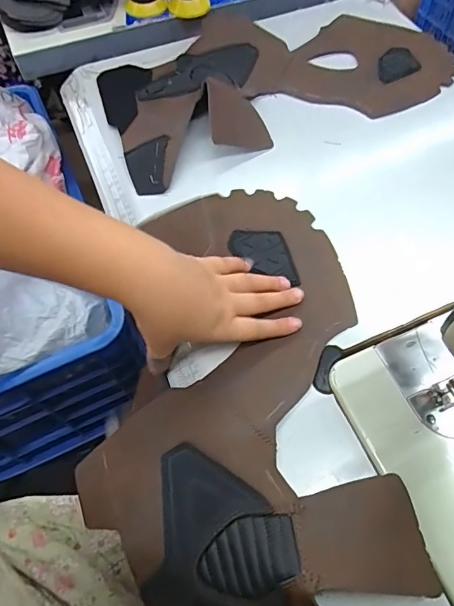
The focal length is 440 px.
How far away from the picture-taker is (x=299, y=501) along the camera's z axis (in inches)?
13.21

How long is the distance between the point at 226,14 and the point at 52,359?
0.536 metres

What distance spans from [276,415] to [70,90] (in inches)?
19.83

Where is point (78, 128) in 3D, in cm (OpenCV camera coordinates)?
(-18.4, -21.8, 55.7)

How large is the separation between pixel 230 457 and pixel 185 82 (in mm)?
446

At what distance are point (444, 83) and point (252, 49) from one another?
25.8 cm

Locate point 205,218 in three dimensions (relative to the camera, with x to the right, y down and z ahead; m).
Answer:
(-0.022, -0.088, 0.459)

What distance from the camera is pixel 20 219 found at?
287mm

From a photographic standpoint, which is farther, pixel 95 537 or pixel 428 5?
pixel 428 5

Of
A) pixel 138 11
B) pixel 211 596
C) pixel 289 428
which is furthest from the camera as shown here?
pixel 138 11

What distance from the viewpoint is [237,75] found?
556mm

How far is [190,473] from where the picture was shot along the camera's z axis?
351 millimetres

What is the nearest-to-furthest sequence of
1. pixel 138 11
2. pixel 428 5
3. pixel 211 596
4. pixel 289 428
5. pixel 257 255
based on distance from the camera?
pixel 211 596
pixel 289 428
pixel 257 255
pixel 138 11
pixel 428 5

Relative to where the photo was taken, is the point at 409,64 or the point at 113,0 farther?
the point at 113,0

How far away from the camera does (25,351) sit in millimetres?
560

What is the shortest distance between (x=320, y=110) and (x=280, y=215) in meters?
0.177

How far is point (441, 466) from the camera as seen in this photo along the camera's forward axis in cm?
34.8

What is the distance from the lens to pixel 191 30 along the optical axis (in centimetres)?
60.9

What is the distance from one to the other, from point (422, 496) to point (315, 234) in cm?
25.6

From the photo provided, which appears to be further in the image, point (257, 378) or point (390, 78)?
point (390, 78)

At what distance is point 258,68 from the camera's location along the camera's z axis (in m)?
0.560

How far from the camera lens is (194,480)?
348mm

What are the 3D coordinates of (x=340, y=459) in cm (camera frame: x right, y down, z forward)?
(9.1, 12.5, 35.6)
